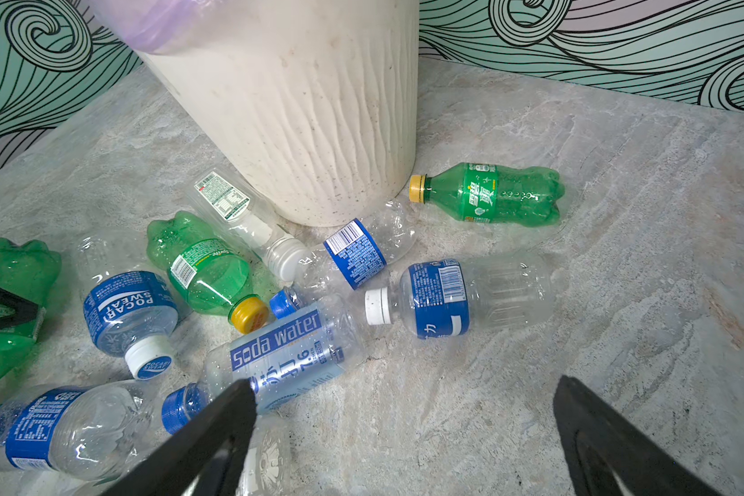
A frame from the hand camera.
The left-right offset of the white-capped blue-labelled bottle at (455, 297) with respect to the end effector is 1.8in to the right.
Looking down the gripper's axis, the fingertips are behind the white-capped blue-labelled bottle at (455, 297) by 5.4in.
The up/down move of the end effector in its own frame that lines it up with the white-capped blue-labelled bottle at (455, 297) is 3.1in down.
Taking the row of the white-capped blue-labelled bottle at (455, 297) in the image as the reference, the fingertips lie below it.
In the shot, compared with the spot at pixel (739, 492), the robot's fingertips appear higher.
